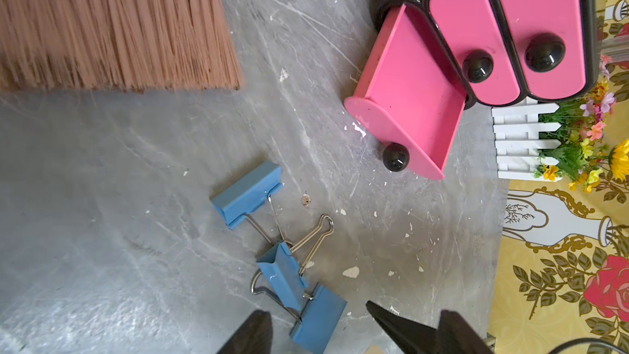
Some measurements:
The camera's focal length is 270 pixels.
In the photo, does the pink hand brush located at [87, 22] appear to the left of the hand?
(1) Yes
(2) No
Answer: 1
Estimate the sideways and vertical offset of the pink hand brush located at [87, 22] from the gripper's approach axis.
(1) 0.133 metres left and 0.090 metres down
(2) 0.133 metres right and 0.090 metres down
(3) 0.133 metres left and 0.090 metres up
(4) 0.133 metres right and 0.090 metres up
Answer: 3
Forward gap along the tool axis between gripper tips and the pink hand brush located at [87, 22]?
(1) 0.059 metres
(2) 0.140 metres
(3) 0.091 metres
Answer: 3
